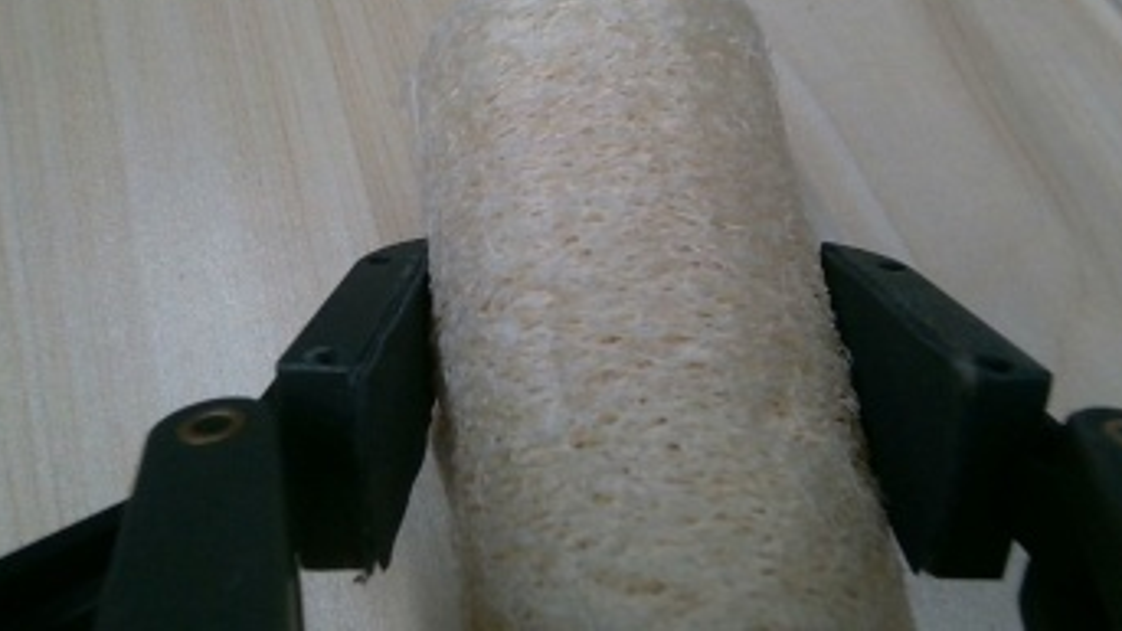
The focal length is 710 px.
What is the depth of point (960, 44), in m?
0.137
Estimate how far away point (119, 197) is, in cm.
12.8
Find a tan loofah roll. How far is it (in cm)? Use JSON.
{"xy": [665, 501], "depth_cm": 6.2}
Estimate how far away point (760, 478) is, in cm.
6.4
